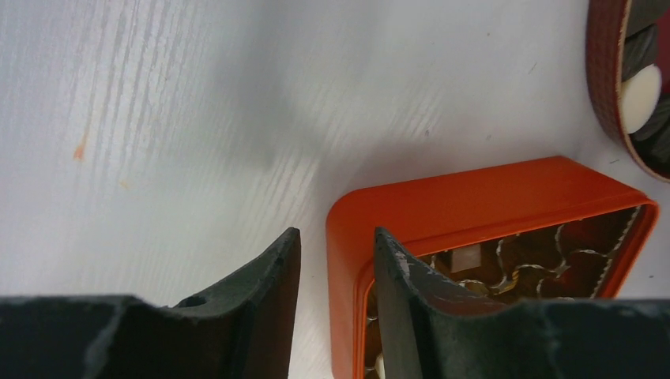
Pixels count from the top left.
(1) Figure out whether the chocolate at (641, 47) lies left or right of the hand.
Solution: From what I can see, right.
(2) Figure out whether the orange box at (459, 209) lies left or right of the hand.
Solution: From what I can see, right.
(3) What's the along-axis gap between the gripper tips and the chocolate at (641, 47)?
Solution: 9.3 cm from the fingertips.
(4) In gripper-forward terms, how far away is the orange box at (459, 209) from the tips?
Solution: Around 2.2 cm to go.
